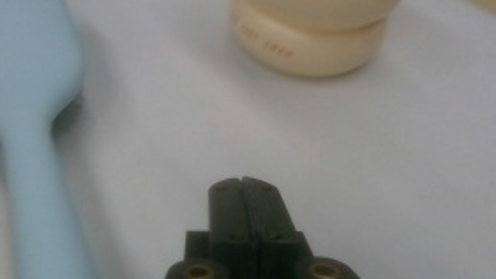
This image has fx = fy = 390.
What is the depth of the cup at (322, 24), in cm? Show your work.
Physical size ≈ 9.0 cm
Opposite edges: (233, 24), (385, 24)
Size in the image = 385 - 233 = 152 px
Depth = focal length · physical size / size in the image = 390 · 9.0 / 152 = 23.1 cm
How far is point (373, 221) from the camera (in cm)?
18.8
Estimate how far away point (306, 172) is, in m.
0.204
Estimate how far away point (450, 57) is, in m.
0.274
